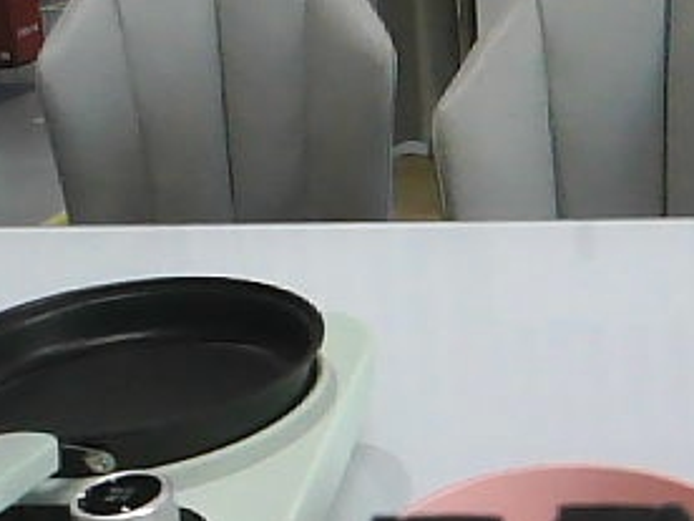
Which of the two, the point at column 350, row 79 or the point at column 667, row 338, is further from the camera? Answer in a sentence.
The point at column 350, row 79 is the more distant one.
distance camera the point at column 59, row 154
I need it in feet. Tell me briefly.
About 5.8 feet.
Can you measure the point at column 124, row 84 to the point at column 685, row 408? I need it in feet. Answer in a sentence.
It's about 4.4 feet.
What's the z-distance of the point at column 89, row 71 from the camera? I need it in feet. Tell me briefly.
5.8 feet from the camera.
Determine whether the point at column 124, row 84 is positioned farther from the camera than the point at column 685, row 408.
yes
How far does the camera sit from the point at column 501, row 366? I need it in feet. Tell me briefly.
Around 2.2 feet.
